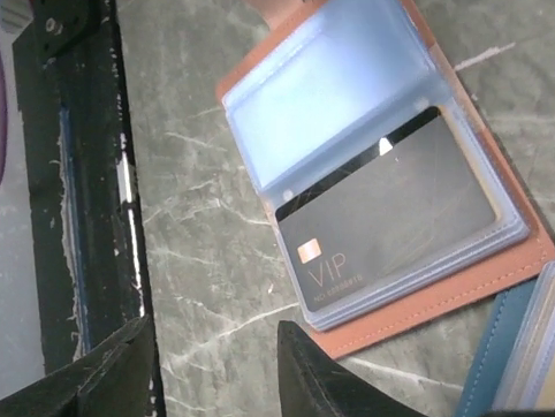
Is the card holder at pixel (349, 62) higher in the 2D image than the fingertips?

Yes.

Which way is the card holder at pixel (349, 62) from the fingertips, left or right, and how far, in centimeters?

It's 5.7 cm right.

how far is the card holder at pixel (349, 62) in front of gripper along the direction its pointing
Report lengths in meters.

0.128 m.

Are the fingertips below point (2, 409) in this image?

No.

